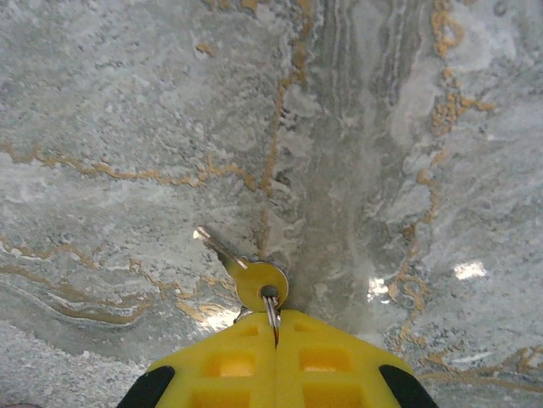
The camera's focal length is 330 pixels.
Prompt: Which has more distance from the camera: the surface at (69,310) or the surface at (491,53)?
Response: the surface at (69,310)

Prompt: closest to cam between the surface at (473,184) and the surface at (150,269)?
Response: the surface at (473,184)

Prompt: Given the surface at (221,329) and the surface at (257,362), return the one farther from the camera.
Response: the surface at (221,329)

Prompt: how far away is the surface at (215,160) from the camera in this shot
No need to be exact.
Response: 8 cm

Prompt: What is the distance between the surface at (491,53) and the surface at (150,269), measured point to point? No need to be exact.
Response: 10 cm

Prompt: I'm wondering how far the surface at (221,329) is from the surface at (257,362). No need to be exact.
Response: 4 cm

